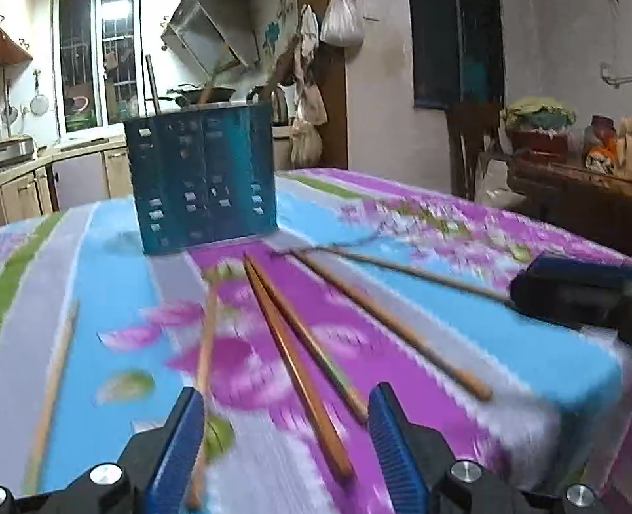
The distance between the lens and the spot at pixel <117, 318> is 256 mm.
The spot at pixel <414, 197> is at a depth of 583 mm.
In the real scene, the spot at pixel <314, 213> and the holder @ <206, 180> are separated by 158 mm, point to point.
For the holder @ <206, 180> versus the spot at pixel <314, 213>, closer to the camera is the holder @ <206, 180>.
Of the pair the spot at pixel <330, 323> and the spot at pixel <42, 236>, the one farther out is the spot at pixel <42, 236>.
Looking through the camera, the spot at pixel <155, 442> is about 83 mm away.
